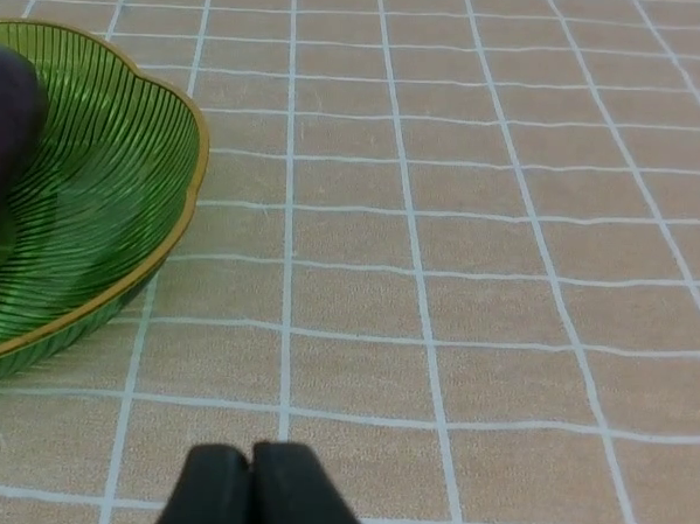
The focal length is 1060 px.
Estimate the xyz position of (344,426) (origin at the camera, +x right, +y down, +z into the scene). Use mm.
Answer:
(-2, 50, 324)

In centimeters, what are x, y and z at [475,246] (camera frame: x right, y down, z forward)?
(4.7, -0.6, 40.9)

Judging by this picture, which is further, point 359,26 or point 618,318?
point 359,26

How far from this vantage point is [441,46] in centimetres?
55.7

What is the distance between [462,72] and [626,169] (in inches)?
4.20

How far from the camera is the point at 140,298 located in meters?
0.362

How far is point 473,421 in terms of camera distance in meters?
0.332

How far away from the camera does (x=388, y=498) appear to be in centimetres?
30.3

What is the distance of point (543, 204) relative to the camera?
17.29 inches

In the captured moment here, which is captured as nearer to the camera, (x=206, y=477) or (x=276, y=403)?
(x=206, y=477)

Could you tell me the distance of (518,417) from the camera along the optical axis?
33.5cm

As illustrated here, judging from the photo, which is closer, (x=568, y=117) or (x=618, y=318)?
(x=618, y=318)

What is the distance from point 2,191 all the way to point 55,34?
0.330 feet

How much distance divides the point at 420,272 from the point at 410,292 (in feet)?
0.042

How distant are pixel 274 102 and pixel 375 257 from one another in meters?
0.129

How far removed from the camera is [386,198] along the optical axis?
17.02 inches

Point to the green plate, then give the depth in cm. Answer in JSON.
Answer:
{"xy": [99, 161], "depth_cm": 42.3}

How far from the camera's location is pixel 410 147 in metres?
0.467
